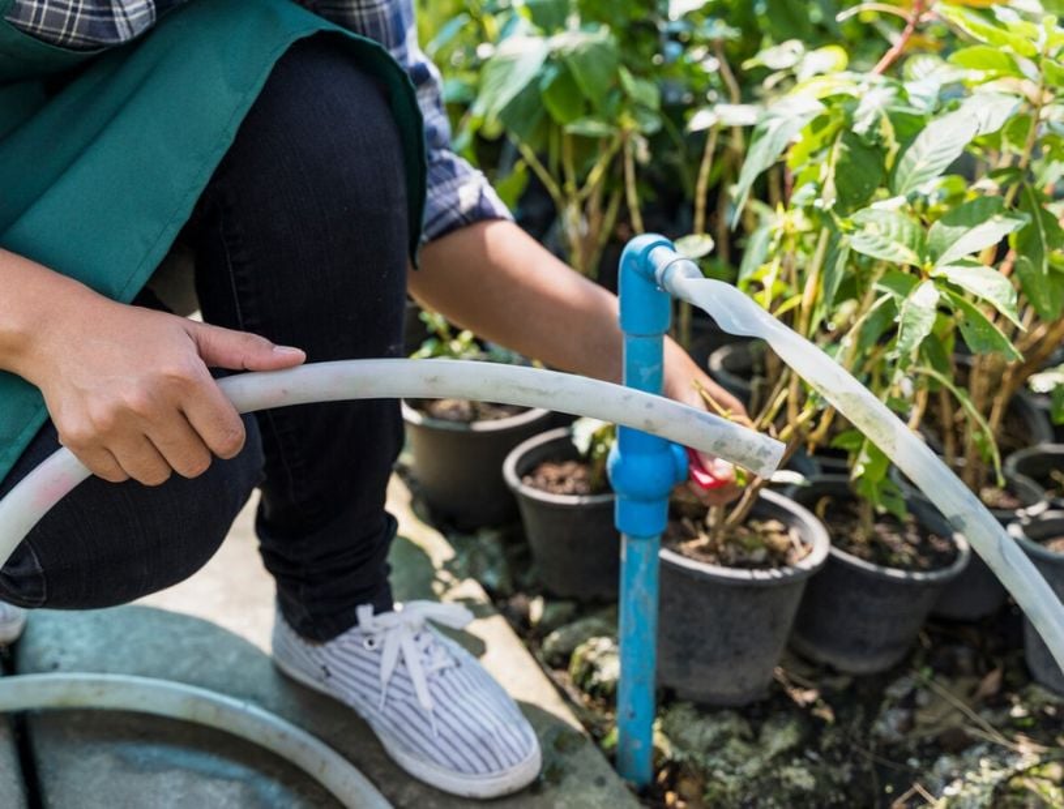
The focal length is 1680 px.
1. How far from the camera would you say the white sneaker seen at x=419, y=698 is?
1.30 metres.
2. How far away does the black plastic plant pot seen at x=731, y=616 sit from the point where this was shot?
1.43 metres.
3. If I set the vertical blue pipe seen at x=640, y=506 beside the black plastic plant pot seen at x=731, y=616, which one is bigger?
The vertical blue pipe.
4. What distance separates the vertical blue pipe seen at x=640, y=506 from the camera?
1.21 metres.
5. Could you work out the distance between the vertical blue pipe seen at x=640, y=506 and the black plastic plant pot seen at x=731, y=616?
0.26 metres.
